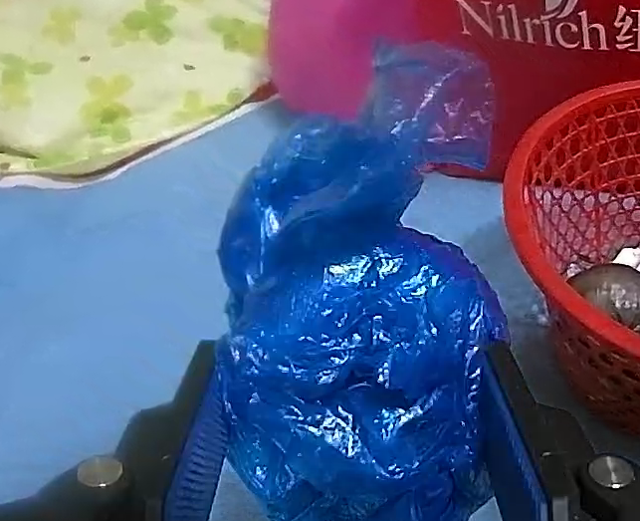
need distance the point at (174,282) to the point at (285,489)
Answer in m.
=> Going straight from the point at (174,282) to the point at (285,489) covers 0.486 m.
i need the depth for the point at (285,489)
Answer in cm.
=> The distance from the camera to the point at (285,489) is 12.0 cm.
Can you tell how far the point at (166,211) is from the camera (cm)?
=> From the lens, the point at (166,211) is about 70.5 cm away.
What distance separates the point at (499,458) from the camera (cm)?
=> In this image, the depth of the point at (499,458) is roughly 10.3 cm.
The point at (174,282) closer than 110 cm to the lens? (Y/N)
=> Y
